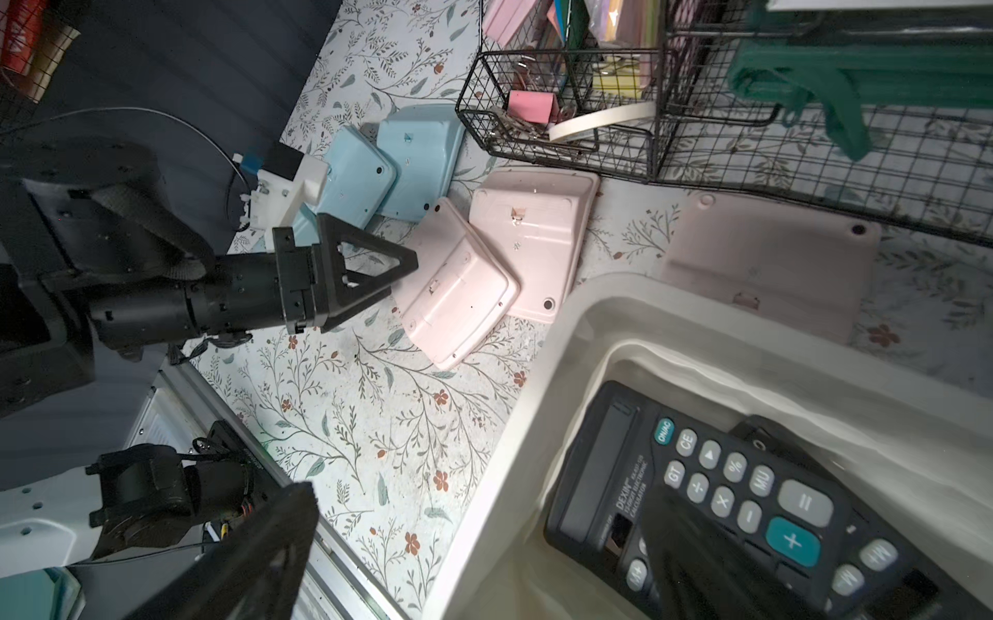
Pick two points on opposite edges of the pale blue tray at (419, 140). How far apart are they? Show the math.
Actual size ≈ 14.5 cm
Edges: (420, 105), (420, 219)
Size in the image = 219 - 105 = 114 px
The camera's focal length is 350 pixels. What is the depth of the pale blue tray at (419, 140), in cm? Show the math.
Distance = focal length × actual size / size in the image = 350 × 14.5 / 114 = 44.5 cm
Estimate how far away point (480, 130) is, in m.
0.40
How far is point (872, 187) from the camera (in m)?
0.25
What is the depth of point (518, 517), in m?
0.22
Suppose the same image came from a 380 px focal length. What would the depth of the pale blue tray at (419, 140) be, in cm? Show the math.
Distance = focal length × actual size / size in the image = 380 × 14.5 / 114 = 48.3 cm
